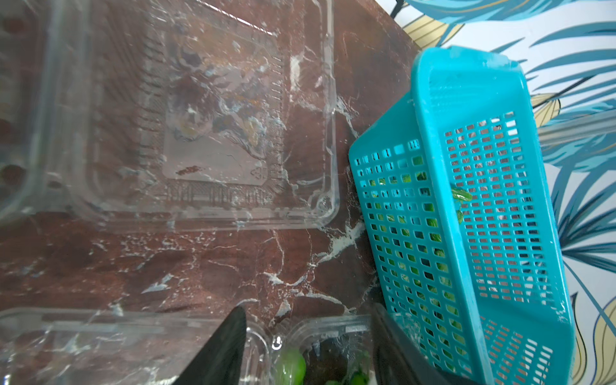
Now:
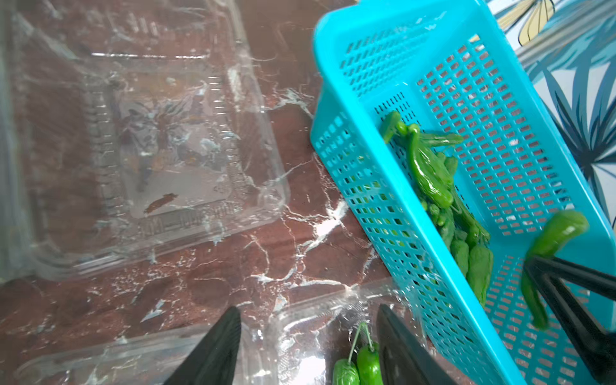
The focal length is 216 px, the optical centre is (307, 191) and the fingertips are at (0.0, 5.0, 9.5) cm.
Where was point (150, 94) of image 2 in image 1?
[212, 51]
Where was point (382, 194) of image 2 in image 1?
[404, 230]
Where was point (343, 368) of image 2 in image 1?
out of view
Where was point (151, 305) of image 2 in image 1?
[157, 277]
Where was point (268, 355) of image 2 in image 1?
[261, 361]
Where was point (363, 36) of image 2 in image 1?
[441, 79]
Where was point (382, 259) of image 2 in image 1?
[382, 289]
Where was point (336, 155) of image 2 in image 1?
[377, 178]
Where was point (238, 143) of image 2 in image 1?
[284, 133]
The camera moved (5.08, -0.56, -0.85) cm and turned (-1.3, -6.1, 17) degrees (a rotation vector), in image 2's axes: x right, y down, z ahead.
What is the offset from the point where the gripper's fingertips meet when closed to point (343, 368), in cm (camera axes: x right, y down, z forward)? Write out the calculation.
Match in image 1: out of view, so can't triangulate
Depth by eye ≈ 18.1 cm
Right of the camera ≈ 3.0 cm
Down from the camera ≈ 14.0 cm
Offset = (right, down, depth) − fingertips = (3.0, 14.0, 18.1) − (0.0, 5.0, 9.5) = (3.0, 9.0, 8.6) cm
Between the fingers? no
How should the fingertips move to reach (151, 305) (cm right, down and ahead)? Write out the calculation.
Match in image 1: (157, 277)
Lens distortion: small
Corrected for the turn = (157, 277) rotated by (1.3, 6.1, -17) degrees = (218, 301)
Disparity in x = 218 − 151 = 67 px
Pixels from centre = 218 − 307 = -89 px
Depth = (focal length × move right − pixels from centre × move ahead) ÷ disparity = (216 × 5.08 − (-89) × (-0.85)) ÷ 67 = (1097.28 − 75.65) ÷ 67 = 1021.63 ÷ 67 = 15.2 cm
Right of the camera ≈ -11.0 cm
Down from the camera ≈ 7.5 cm
Offset = (right, down, depth) − fingertips = (-11.0, 7.5, 15.2) − (0.0, 5.0, 9.5) = (-11.0, 2.5, 5.7) cm
Between the fingers? no
